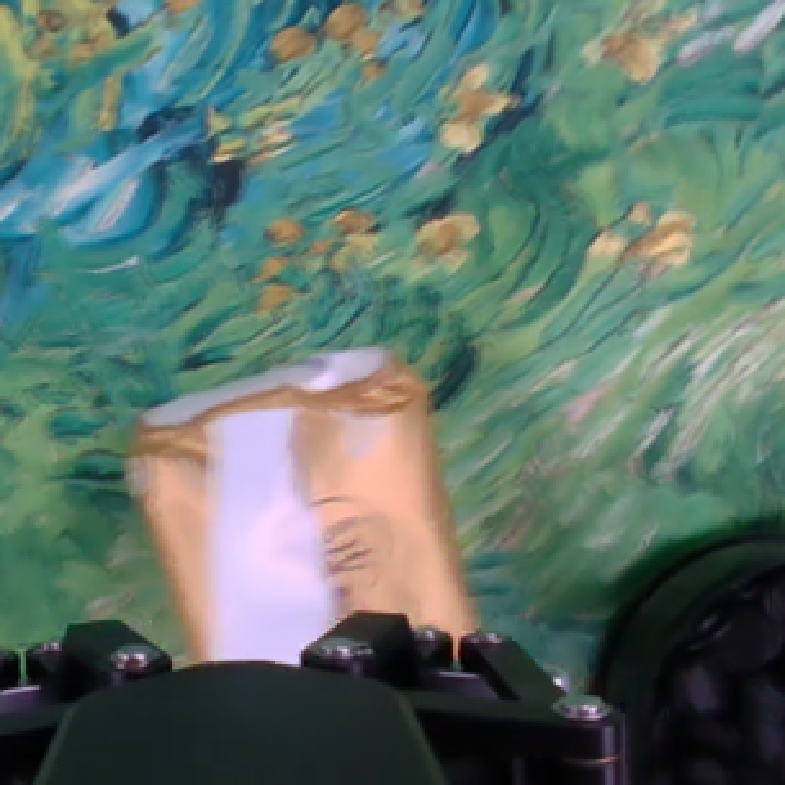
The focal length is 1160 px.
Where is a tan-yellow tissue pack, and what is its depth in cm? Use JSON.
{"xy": [289, 490], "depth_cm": 34.5}
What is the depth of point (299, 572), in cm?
34.1
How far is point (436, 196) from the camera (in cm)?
41.4
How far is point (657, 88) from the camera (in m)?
0.417
